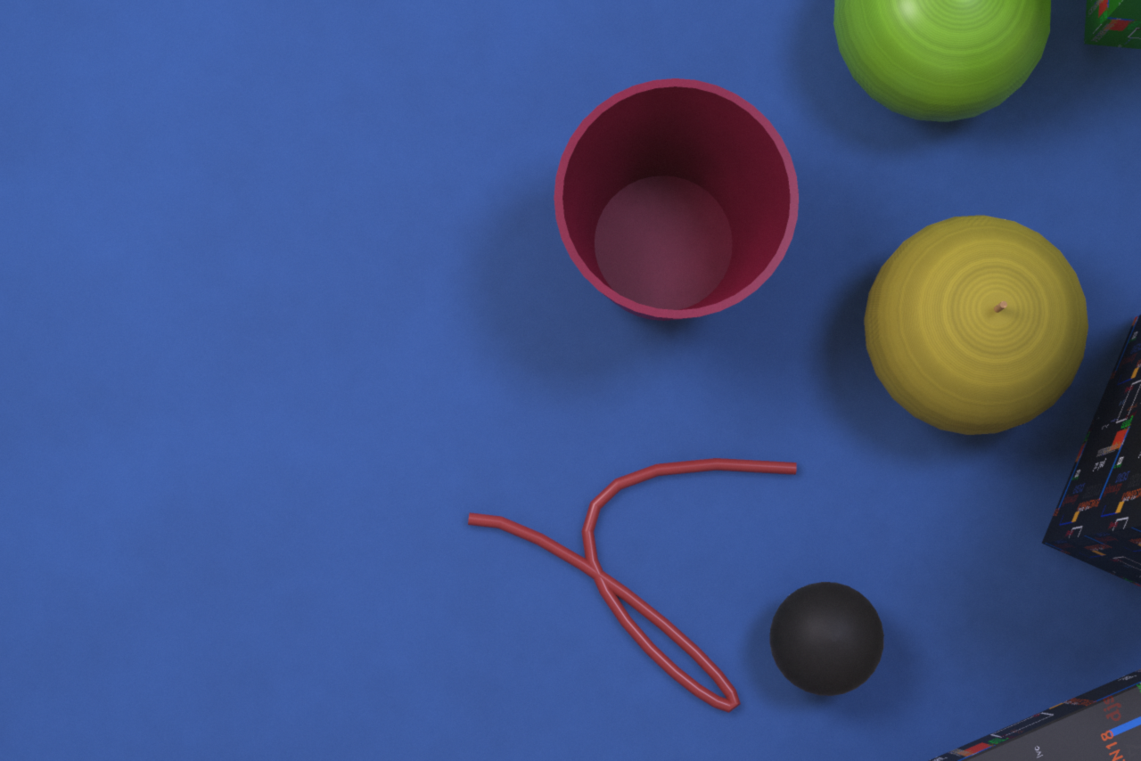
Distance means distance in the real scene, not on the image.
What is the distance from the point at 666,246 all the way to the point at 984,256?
13.1cm

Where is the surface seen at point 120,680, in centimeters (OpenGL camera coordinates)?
(-17.4, -11.6, -77.8)

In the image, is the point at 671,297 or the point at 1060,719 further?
the point at 671,297

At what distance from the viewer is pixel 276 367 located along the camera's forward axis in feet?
2.604

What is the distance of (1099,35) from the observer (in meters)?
0.799

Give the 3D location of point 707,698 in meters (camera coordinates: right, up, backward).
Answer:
(0.053, -0.122, -0.775)

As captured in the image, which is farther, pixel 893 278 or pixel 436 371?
pixel 436 371

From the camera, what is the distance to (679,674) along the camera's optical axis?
77.6 cm

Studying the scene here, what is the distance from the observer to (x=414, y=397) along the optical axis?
793mm

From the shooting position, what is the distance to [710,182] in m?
0.790

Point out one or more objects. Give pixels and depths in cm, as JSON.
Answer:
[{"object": "ball", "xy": [826, 638], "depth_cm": 74.0}]

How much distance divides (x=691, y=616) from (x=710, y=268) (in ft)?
0.448

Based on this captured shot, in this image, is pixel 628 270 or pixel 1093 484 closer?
pixel 1093 484

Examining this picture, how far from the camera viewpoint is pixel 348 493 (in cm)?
78.8

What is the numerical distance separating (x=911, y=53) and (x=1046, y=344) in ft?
0.388

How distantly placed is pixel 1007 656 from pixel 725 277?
0.183 metres

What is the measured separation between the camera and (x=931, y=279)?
28.72 inches

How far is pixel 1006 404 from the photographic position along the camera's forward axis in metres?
0.732
